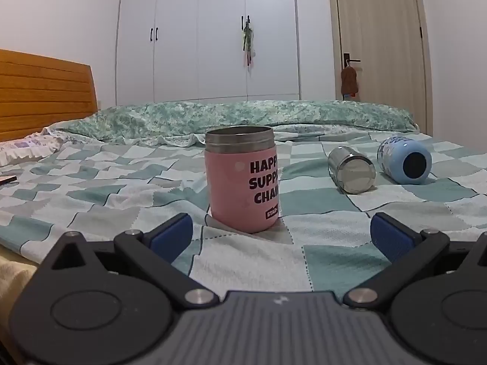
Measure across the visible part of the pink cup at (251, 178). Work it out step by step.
Physical span ≈ 7.8 cm
Edges: (207, 181), (277, 177)
Span in the image = √((277 − 207)² + (181 − 177)²) = 70 px
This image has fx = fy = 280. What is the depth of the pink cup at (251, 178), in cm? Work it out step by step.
Depth = focal length × physical span / span in the image = 280 × 7.8 / 70 = 31.2 cm
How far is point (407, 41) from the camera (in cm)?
227.8
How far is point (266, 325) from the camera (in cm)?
5.1
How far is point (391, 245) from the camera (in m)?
0.117
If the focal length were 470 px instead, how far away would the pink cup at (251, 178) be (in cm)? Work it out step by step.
Depth = focal length × physical span / span in the image = 470 × 7.8 / 70 = 52.4 cm
